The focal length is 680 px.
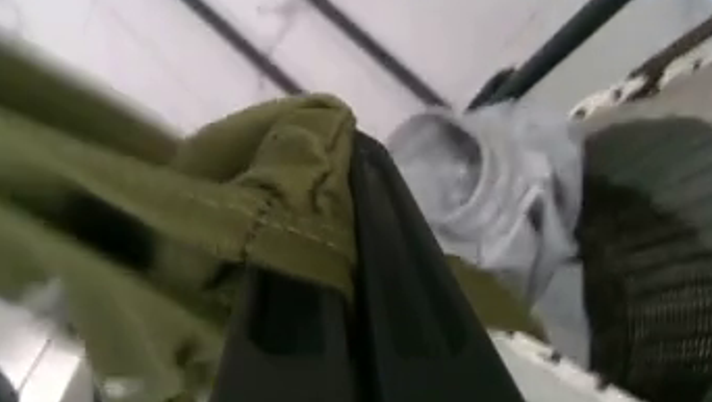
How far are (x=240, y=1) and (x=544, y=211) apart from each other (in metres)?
0.70

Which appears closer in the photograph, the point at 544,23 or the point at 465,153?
the point at 465,153

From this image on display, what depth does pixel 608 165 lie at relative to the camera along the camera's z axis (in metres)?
0.83

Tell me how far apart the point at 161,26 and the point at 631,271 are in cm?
73.4

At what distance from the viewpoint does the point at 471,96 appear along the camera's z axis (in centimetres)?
105.8

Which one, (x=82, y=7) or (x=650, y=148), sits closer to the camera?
(x=650, y=148)

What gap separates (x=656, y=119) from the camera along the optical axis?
708 millimetres

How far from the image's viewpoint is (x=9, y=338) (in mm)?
547

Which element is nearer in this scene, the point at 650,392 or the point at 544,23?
the point at 650,392

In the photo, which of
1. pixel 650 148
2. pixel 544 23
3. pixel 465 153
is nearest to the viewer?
pixel 465 153

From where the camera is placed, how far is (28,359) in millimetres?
547

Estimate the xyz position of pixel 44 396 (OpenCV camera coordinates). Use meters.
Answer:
(-0.261, 0.164, 0.544)

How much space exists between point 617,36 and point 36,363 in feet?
3.40

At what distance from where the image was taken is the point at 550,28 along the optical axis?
1.15 m

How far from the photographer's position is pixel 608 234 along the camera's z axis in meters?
0.93

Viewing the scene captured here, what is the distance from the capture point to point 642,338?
93.1 cm

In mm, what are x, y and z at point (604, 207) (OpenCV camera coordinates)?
(313, 6, 904)

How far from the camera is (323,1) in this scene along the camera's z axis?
3.385 ft

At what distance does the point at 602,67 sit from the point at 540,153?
779 millimetres

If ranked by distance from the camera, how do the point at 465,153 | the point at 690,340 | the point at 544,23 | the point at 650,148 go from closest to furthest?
the point at 465,153
the point at 650,148
the point at 690,340
the point at 544,23

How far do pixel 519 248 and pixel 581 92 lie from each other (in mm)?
755

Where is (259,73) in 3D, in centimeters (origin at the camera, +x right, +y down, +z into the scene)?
(-14.3, -18.6, 97.0)

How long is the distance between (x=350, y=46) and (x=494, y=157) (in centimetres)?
63.5
